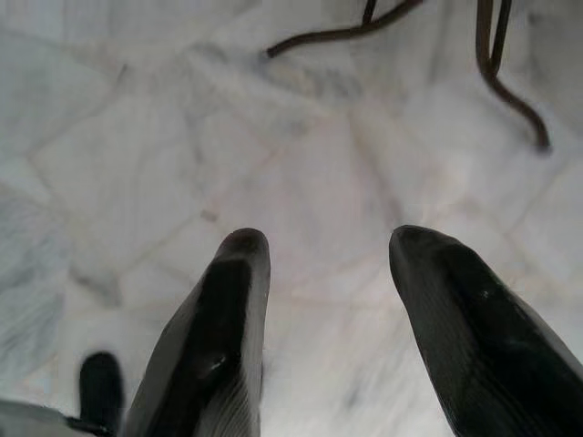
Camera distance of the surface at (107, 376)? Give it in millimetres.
The depth is 642 millimetres.
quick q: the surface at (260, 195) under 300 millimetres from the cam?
no
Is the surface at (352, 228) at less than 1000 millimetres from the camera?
yes
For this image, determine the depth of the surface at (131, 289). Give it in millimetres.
Depth: 683 millimetres.
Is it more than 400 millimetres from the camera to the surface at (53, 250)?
yes
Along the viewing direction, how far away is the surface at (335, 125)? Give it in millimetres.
The camera is 798 millimetres from the surface at (335, 125).
